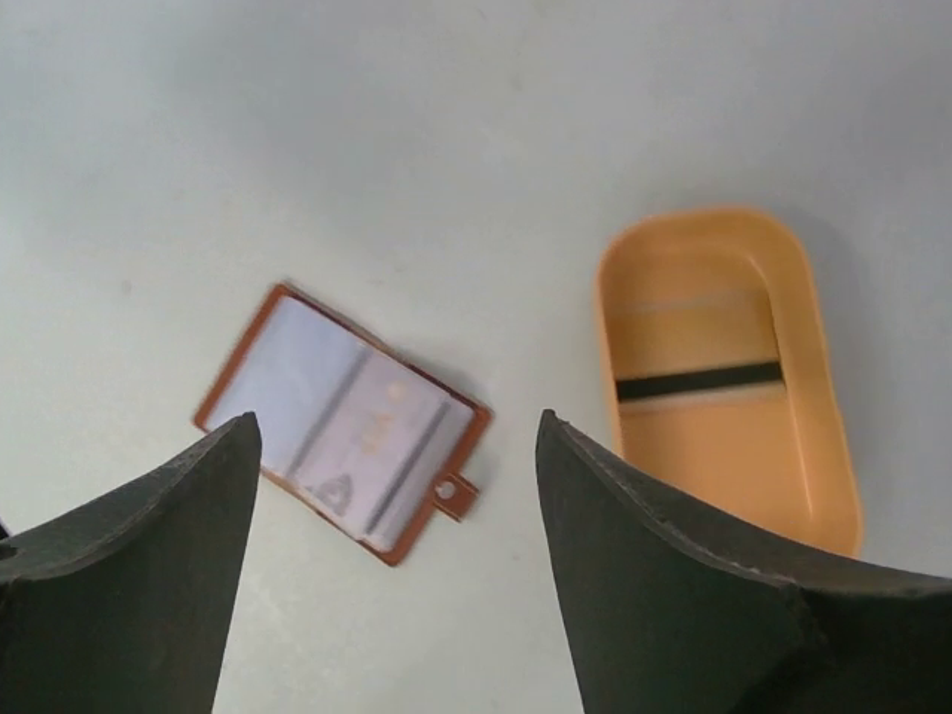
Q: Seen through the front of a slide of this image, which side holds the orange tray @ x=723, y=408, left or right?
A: right
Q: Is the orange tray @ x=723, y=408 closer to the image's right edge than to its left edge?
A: yes
